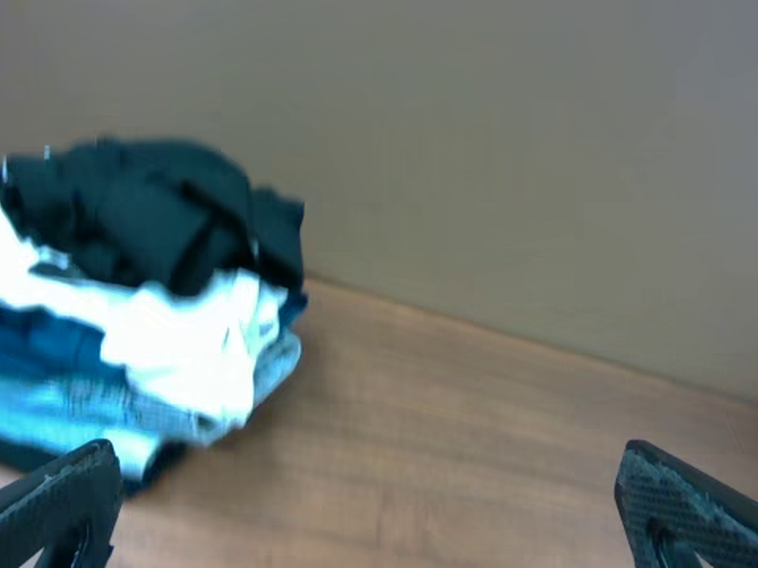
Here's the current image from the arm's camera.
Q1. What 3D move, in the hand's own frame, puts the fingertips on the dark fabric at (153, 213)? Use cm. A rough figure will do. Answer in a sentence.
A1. In the gripper's frame, the offset from the fingertips to the dark fabric at (153, 213) is 14 cm to the left, 3 cm down and 24 cm forward.

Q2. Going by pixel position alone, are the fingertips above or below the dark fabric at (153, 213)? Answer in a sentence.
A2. The fingertips appear below the dark fabric at (153, 213) in the 2D image.

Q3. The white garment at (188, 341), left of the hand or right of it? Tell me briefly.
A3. Looks like left.

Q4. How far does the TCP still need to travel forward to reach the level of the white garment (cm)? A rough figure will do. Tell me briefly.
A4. Close to 19 cm.

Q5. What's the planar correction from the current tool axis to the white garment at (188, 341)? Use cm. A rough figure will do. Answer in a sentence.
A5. Move the gripper 11 cm to the left and 9 cm down.

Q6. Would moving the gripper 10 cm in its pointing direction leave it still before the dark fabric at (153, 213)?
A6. yes

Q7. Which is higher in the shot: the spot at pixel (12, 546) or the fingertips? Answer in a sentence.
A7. The fingertips are higher in the shot.

